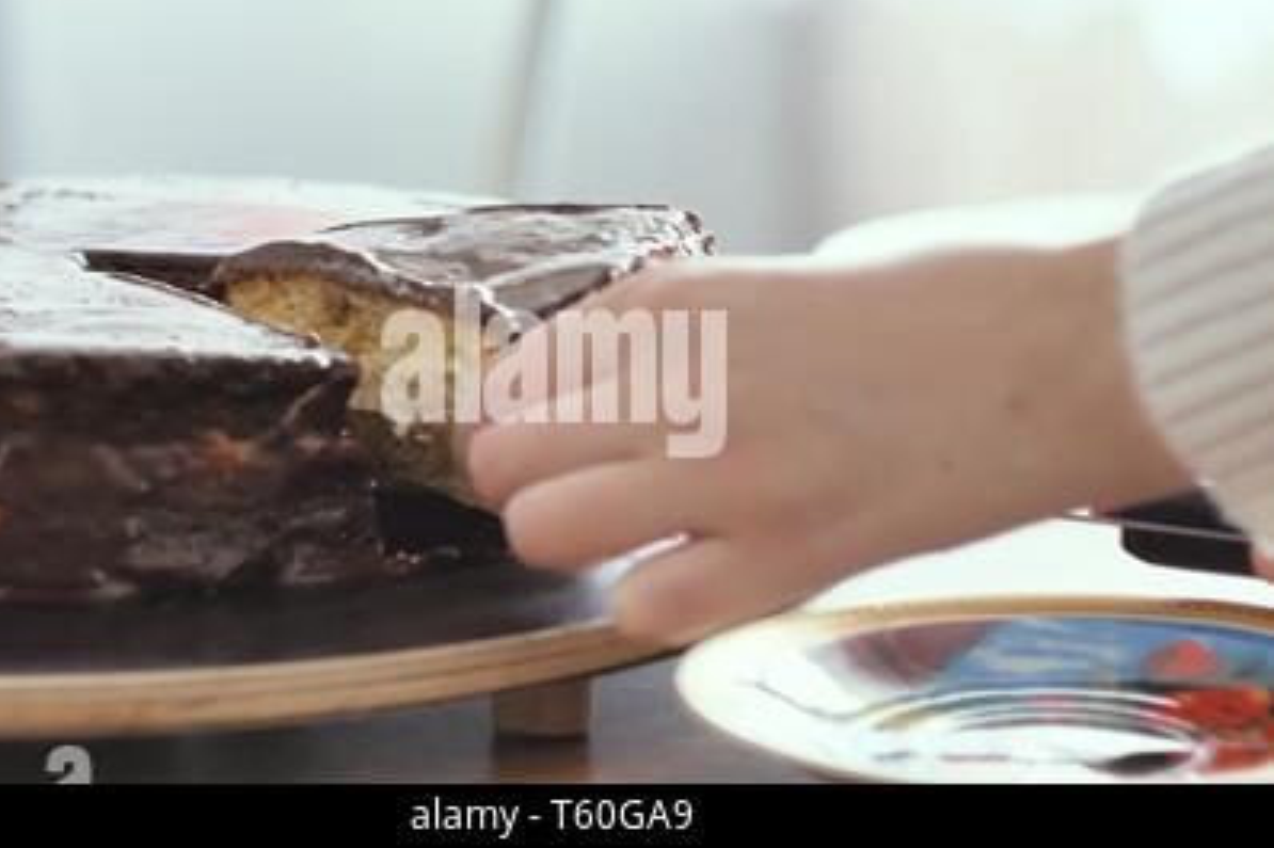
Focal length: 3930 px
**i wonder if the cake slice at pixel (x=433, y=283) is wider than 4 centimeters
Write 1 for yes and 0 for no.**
1

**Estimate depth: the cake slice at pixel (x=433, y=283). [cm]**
92

